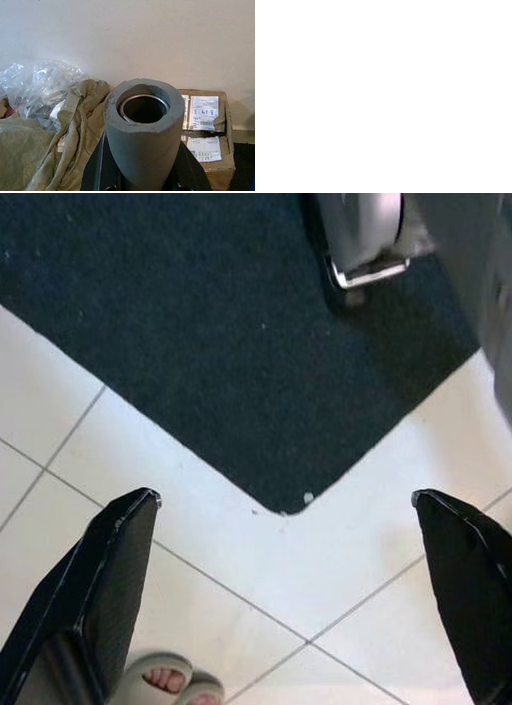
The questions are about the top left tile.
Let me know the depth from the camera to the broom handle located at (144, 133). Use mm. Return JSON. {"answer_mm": 55}
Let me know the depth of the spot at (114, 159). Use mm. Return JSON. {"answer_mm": 68}
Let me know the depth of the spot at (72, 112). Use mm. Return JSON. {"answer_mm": 639}
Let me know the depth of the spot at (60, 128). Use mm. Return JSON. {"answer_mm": 625}
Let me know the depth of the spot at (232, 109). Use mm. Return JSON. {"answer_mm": 783}
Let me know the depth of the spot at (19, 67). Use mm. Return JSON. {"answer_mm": 861}
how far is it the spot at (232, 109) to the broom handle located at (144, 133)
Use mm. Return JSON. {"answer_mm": 837}
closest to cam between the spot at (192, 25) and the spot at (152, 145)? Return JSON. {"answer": "spot at (152, 145)"}
